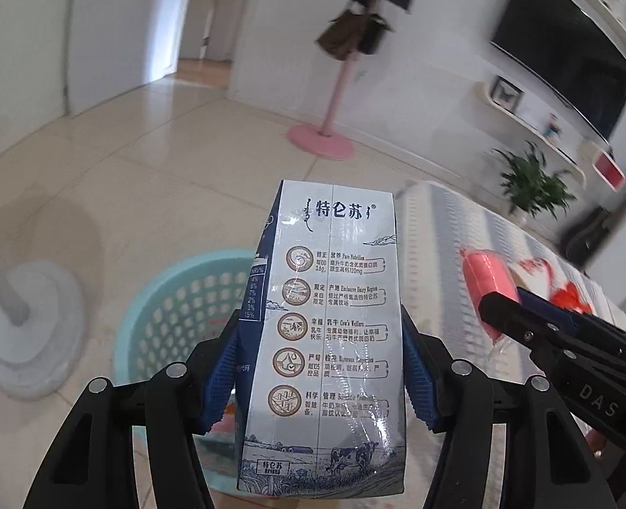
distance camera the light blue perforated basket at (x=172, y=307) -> Somewhere near 0.309 meters.
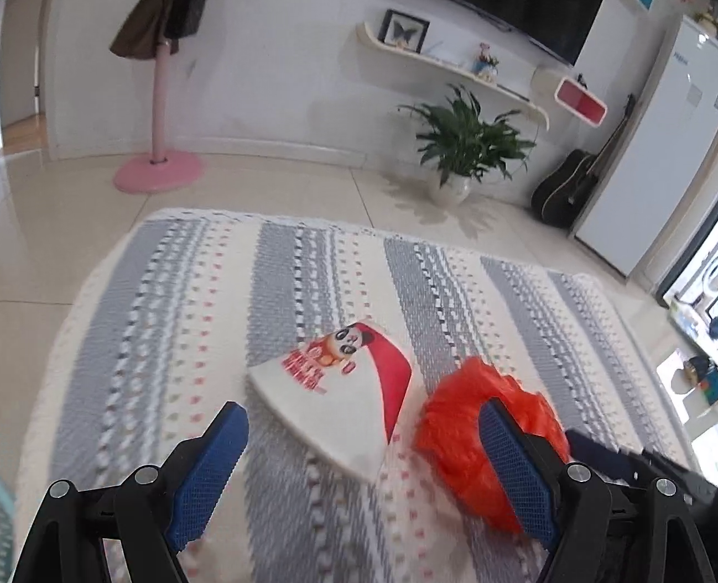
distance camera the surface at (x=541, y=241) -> Somewhere near 1.583 meters.
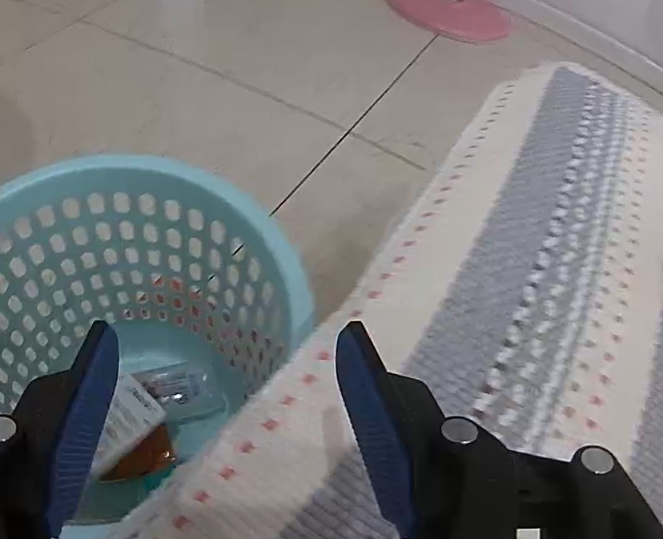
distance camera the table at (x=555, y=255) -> Somewhere near 0.249 meters.
